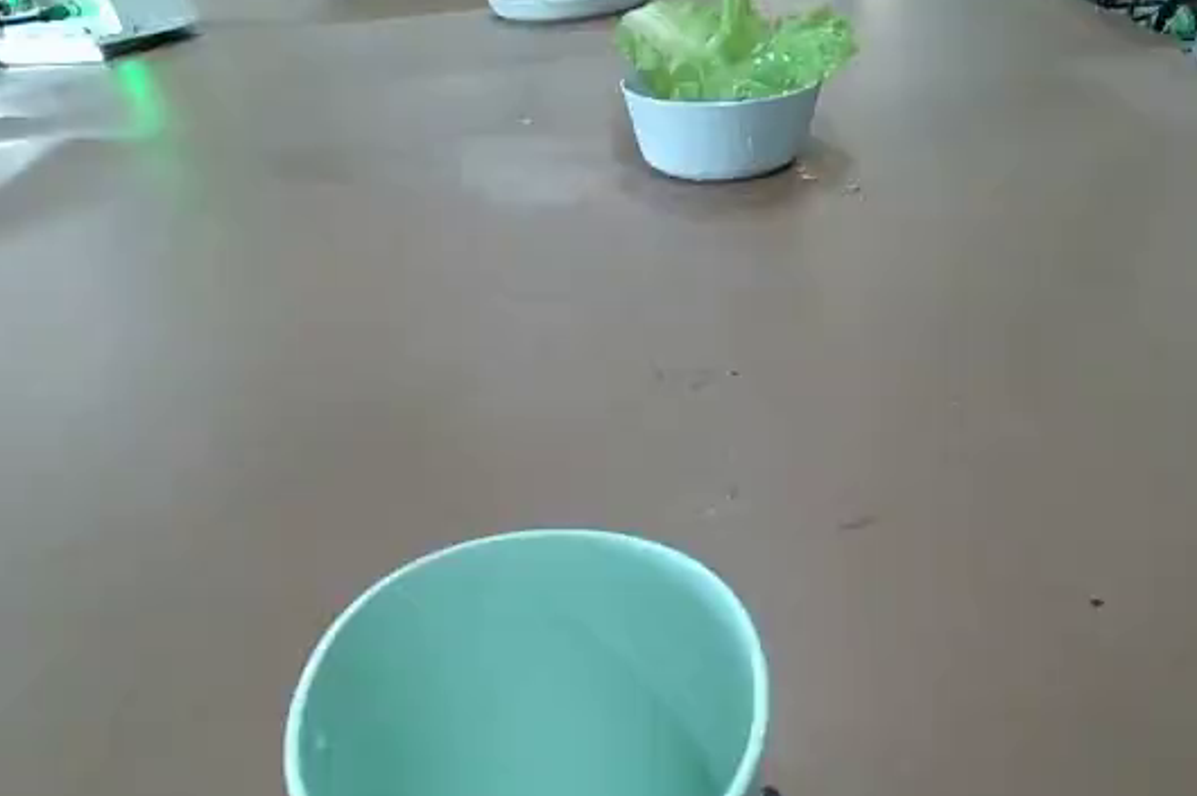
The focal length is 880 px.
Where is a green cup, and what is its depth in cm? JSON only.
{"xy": [528, 729], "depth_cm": 15.2}
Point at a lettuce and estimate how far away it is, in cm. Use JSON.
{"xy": [693, 50], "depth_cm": 54.2}
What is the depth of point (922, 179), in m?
0.490
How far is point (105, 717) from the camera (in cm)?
23.5
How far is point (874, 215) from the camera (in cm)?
45.6
